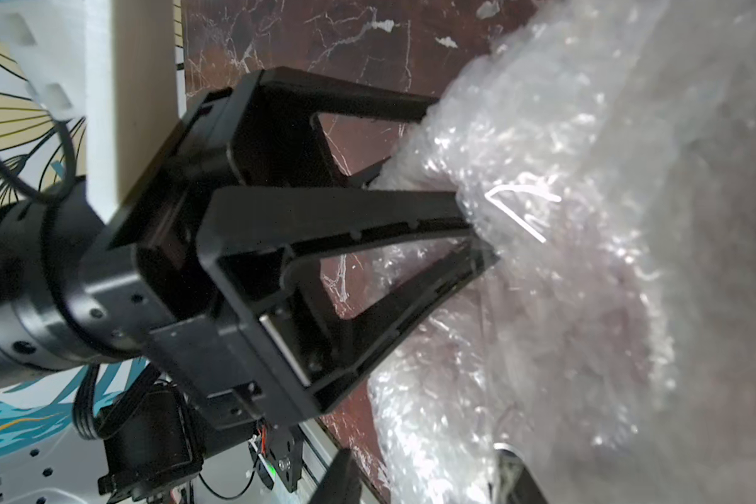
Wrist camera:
Question: Hey, is the hand aimed at the bubble wrap seen at [616, 142] to within about 0.04 meters?
1: No
2: Yes
Answer: 1

Question: Would moving the gripper 0.03 meters in its pointing direction leave it still before the bubble wrap seen at [616, 142]?
1: No
2: Yes
Answer: 1

